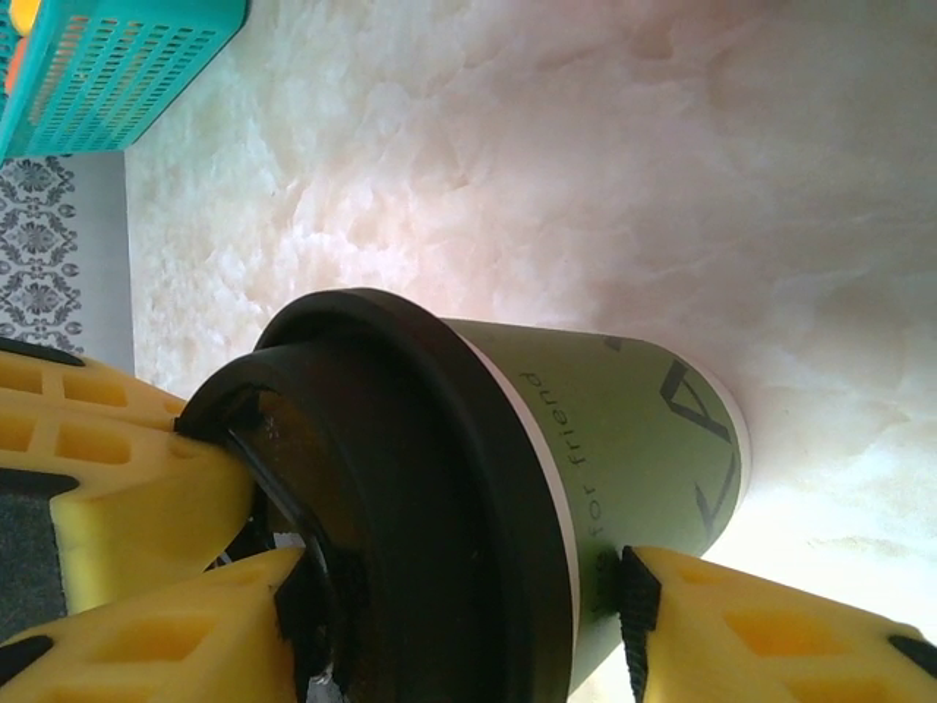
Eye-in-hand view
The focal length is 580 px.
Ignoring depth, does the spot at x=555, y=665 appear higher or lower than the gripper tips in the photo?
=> lower
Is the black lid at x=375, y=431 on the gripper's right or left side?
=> left
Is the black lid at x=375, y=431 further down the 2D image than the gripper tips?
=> no
